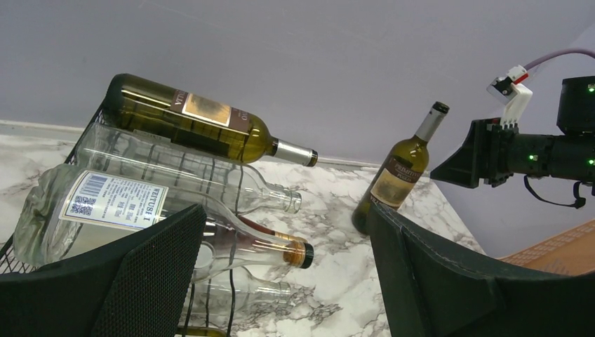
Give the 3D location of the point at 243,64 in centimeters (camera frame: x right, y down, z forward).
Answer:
(-9.5, -18.2, 51.1)

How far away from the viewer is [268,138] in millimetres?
442

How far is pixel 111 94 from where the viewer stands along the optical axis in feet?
1.184

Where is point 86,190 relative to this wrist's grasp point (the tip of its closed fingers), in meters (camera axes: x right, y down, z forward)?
(-0.163, -0.004, 0.090)

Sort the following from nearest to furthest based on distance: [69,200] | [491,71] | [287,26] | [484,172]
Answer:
[69,200]
[484,172]
[287,26]
[491,71]

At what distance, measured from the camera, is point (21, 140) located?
44.4 cm

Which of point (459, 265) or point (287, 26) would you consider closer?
point (459, 265)

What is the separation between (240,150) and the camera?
0.427 m

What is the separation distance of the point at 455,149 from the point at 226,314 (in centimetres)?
85.8

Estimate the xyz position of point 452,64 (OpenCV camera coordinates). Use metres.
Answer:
(0.339, -0.238, 0.668)

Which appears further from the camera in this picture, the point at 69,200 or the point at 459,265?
the point at 69,200

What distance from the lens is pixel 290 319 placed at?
1.483 feet

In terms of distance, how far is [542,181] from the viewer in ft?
2.528

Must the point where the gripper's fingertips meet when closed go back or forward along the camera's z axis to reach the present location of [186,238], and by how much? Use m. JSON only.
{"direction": "back", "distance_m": 0.026}

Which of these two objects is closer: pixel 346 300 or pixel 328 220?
pixel 346 300

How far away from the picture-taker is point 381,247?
13.1 centimetres

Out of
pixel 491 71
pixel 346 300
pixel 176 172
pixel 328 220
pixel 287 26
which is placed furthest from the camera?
pixel 491 71

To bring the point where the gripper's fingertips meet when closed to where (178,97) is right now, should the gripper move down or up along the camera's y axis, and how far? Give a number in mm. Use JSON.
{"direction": "up", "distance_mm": 114}

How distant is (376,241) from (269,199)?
0.272 m

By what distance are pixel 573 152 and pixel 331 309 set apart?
39.8cm

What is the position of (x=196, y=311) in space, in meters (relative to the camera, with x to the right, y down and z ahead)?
(-0.138, 0.184, 0.398)

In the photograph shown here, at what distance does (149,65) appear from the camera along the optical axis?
1.523 ft

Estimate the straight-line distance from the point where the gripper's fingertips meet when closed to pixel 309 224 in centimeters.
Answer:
46.0

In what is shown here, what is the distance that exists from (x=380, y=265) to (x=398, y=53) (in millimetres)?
561

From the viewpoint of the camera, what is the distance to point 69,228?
23.0 cm

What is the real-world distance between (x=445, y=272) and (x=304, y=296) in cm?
44.9

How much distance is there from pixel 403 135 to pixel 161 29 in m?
0.623
